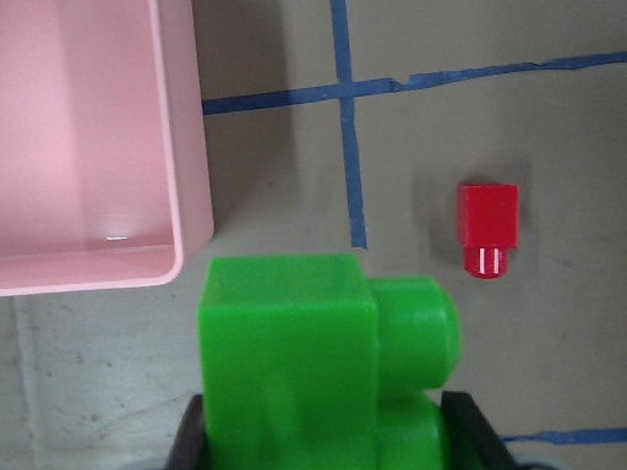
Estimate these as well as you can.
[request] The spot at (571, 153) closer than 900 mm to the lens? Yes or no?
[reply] yes
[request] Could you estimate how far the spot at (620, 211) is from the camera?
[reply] Its depth is about 364 mm.
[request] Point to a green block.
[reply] (287, 365)
